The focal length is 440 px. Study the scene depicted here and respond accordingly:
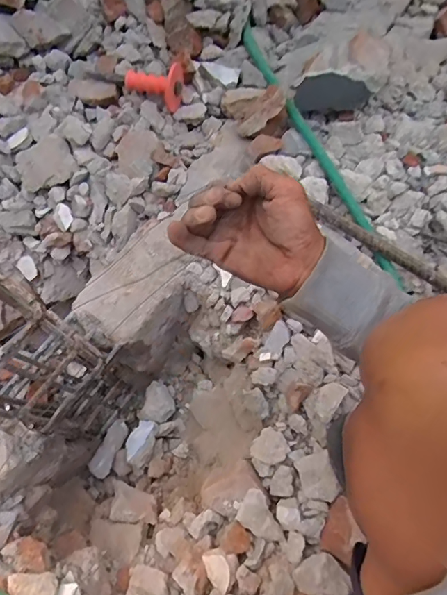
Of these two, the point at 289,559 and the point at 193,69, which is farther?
the point at 193,69

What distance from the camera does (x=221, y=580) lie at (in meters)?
0.594

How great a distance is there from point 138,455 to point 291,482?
10.80 inches

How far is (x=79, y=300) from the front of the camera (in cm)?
67.7

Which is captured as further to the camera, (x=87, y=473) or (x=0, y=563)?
(x=87, y=473)

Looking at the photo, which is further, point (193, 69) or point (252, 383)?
point (193, 69)

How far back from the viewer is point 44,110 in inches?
30.17

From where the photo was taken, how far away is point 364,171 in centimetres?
73.0

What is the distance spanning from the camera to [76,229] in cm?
76.9

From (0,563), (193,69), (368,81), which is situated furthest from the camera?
(193,69)

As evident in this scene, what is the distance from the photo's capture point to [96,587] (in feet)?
1.962

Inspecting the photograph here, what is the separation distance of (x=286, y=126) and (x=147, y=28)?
309mm

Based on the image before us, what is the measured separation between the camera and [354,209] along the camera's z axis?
701mm

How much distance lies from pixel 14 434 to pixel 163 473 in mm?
280

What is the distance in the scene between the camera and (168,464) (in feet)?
2.593

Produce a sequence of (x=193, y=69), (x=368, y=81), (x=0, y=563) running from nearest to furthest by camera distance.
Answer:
1. (x=0, y=563)
2. (x=368, y=81)
3. (x=193, y=69)

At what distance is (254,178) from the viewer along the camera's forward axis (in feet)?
1.245

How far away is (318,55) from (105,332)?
56.5 centimetres

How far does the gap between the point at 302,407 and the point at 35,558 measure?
420 millimetres

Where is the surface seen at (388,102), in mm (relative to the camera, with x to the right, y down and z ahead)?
(293, -347, 777)

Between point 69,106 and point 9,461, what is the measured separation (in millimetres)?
582

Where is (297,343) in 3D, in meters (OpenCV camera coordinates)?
(0.113, 0.070, 0.670)

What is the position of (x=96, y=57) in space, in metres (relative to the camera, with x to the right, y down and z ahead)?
(-0.228, -0.432, 0.790)
